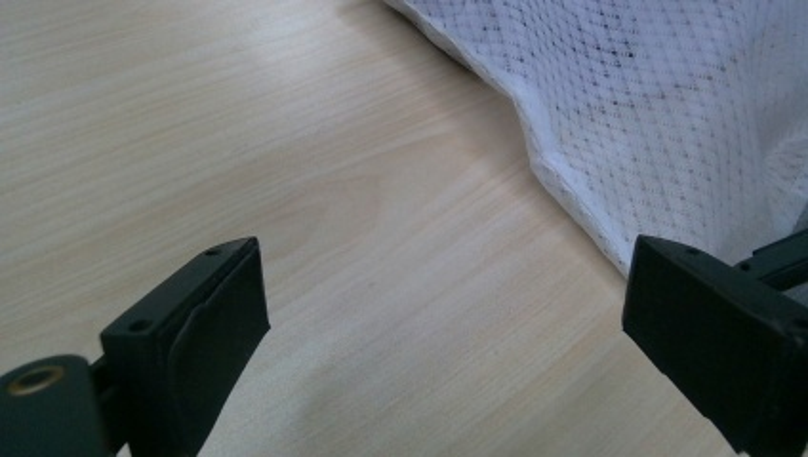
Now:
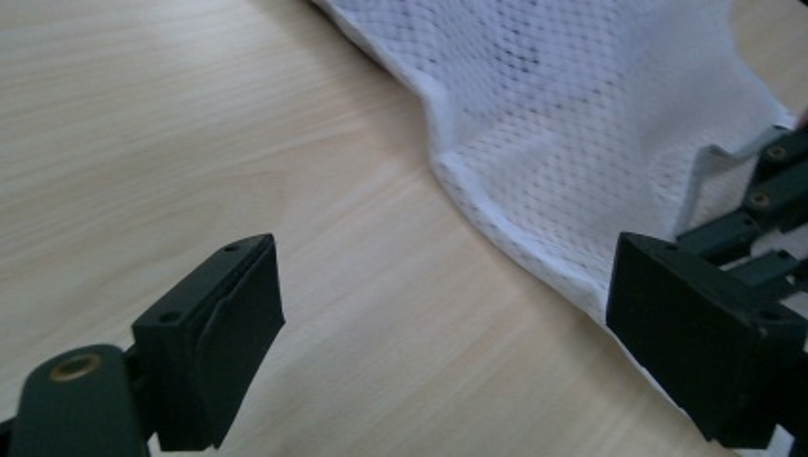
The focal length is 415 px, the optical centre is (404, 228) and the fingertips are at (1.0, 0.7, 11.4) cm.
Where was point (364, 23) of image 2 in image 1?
[450, 28]
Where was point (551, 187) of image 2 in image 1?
[663, 187]
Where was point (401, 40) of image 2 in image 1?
[487, 42]
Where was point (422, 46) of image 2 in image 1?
[509, 46]
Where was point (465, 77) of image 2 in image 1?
[555, 74]
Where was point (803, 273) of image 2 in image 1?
out of view
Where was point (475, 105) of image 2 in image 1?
[567, 102]
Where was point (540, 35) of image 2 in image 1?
[634, 26]
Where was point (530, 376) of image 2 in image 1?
[636, 384]
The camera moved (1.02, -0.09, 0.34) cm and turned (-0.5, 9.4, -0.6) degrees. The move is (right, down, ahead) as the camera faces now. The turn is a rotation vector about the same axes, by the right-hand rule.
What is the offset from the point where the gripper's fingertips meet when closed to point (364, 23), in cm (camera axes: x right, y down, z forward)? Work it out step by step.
Same point in image 1: (450, 28)
Lens distortion: small
With the camera's turn undone = (450, 28) rotated by (0.5, -9.4, 0.6) degrees = (384, 25)
Disparity in x = 384 - 364 = 20 px
Pixels from centre = 384 - 404 = -20 px
Depth = (focal length * move right - pixels from centre * move ahead) / disparity = (415 * 1.02 - (-20) * 0.34) / 20 = (423.3 - (-6.8)) / 20 = 430.1 / 20 = 21.5 cm
Right of the camera = (x - centre x) * depth / focal length = (364 - 404) * 21.5 / 415 = -2.1 cm
Down from the camera = (y - centre y) * depth / focal length = (23 - 228) * 21.5 / 415 = -10.6 cm
Offset = (right, down, depth) - fingertips = (-2.1, -10.6, 21.5) - (1.0, 0.7, 11.4) = (-3.1, -11.3, 10.1) cm
Between the fingers? no
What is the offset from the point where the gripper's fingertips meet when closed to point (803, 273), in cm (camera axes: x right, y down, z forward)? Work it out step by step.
Same point in image 1: out of view, so can't triangulate
Depth by eye: about 14.4 cm
Right of the camera: about 14.0 cm
Down from the camera: about 1.6 cm
Offset = (right, down, depth) - fingertips = (14.0, 1.6, 14.4) - (1.0, 0.7, 11.4) = (13.0, 0.9, 3.0) cm
Between the fingers? no
